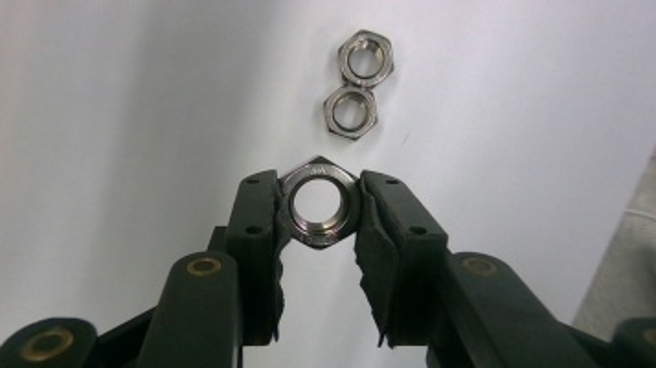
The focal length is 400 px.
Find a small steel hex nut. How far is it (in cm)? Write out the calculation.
Position in the image: (350, 92)
Edges: (350, 87), (350, 138)
Span in the image = 138 - 87 = 51 px
True span ~ 2.1 cm
Depth = focal length * true span / span in the image = 400 * 2.1 / 51 = 16.5 cm
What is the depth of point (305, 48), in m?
0.173
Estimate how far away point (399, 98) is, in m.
0.174
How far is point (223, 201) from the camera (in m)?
0.185
